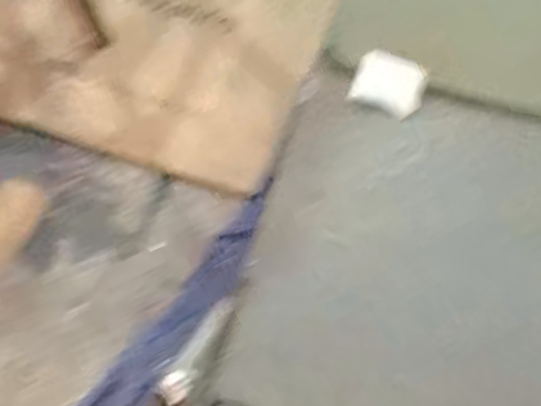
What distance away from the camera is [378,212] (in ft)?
3.744

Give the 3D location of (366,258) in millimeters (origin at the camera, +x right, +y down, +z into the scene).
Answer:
(146, 85, 1113)

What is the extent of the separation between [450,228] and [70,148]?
2.660ft

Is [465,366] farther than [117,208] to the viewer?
No

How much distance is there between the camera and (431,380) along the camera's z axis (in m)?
1.008

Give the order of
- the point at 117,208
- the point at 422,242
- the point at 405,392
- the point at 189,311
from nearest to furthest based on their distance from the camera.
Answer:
the point at 405,392 < the point at 422,242 < the point at 189,311 < the point at 117,208

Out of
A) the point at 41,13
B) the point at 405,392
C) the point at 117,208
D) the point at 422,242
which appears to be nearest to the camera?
the point at 405,392

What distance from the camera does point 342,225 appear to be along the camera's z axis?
1.136 meters

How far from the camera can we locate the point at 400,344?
104.5 centimetres

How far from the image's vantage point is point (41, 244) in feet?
4.713

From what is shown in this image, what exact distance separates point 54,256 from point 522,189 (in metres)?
0.863

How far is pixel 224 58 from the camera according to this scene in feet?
5.065

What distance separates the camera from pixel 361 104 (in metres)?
1.205

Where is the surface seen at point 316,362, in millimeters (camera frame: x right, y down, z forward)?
(66, 228, 1048)

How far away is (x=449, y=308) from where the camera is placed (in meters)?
1.061

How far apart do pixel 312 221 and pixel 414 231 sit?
0.514ft

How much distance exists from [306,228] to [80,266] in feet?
1.661

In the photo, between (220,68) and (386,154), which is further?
(220,68)

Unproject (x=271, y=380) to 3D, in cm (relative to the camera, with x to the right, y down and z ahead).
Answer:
(0.2, 25.0, 103.4)

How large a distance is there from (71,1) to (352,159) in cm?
82.5

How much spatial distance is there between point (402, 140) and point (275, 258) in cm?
28.8

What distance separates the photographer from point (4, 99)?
1561 mm
